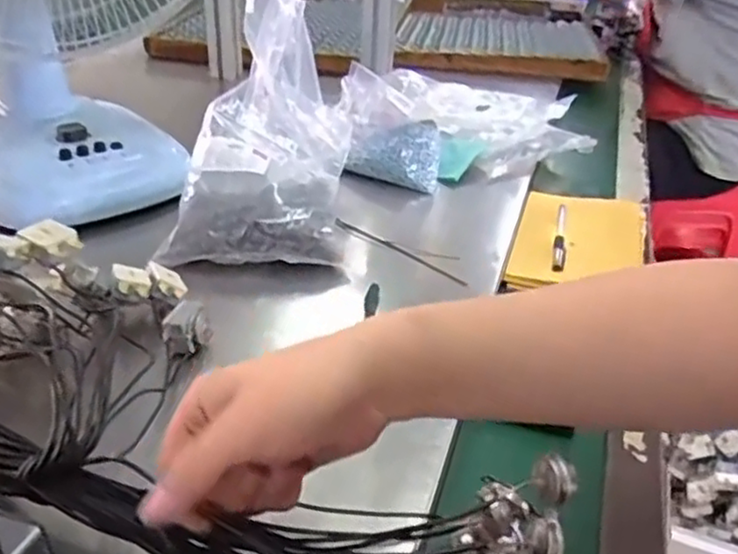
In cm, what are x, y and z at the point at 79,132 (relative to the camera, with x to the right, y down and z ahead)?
(-31.5, -15.7, 75.3)

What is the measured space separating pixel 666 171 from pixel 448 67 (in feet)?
1.935

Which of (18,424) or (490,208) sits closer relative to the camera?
(18,424)

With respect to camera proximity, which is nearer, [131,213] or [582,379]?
[582,379]

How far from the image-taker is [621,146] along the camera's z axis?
1063mm

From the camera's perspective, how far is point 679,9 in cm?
142.5

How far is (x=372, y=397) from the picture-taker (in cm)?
32.9

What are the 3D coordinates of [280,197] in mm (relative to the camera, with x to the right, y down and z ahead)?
(-84, -75, 653)

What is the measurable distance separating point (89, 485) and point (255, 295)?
31.0cm

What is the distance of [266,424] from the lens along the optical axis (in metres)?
0.310

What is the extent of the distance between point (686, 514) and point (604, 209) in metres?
0.533

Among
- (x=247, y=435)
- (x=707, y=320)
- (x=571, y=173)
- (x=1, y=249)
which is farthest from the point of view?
(x=571, y=173)

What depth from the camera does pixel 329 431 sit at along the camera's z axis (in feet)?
1.058

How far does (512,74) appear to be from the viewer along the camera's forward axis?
1263mm

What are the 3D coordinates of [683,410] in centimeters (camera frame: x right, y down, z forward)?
(16.0, 6.8, 35.3)

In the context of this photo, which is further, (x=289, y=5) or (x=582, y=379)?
(x=289, y=5)

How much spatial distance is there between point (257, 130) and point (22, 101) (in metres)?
0.313

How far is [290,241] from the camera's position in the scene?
2.073 feet

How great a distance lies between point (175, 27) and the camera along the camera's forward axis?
126.5 cm

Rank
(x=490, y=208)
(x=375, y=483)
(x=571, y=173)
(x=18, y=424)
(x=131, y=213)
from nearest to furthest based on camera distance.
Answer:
(x=18, y=424), (x=375, y=483), (x=131, y=213), (x=490, y=208), (x=571, y=173)

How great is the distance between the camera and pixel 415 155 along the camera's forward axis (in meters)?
0.806

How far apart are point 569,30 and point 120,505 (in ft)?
4.573

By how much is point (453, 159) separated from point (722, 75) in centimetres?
96.9
